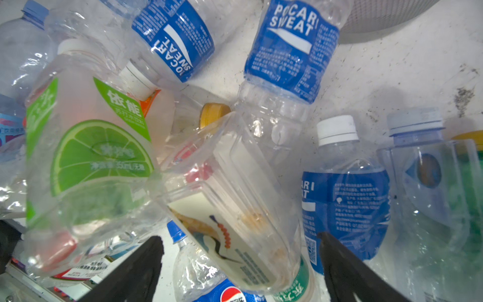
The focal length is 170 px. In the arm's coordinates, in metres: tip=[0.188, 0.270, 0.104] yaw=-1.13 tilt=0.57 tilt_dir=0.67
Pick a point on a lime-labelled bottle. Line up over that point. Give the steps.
Lime-labelled bottle: pixel (99, 156)
Spot straight below the gripper: (236, 243)
Offset right in the picture ≈ -0.069 m
Offset up in the picture ≈ 0.045 m
Picture right, in the arm's axes = (cos(yaw), sin(yaw)) = (cos(-1.13), sin(-1.13)) = (0.427, -0.904)
Picture up, in the arm's axes = (-sin(yaw), cos(yaw)) = (0.904, 0.427)
Move = offset right · picture right + offset up · picture up = -0.069 · (0.427, -0.904) + 0.045 · (0.904, 0.427) = (0.011, 0.082) m
Target = tip + move = (0.188, 0.270) + (0.011, 0.082) = (0.199, 0.352) m
Length of the move = √(0.011² + 0.082²) = 0.083 m
Lined up already (within 0.02 m)? 0.083 ≥ 0.02, so no
